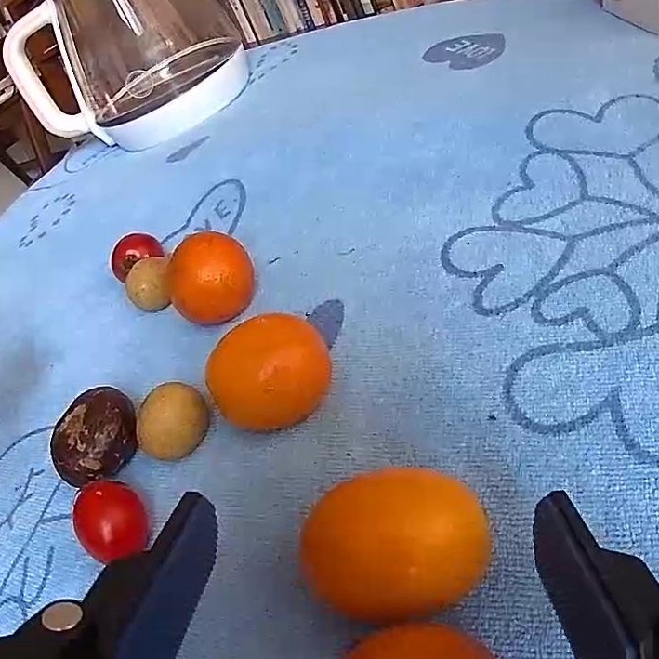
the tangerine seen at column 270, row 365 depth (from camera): 175 mm
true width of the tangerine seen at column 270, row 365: 41 mm
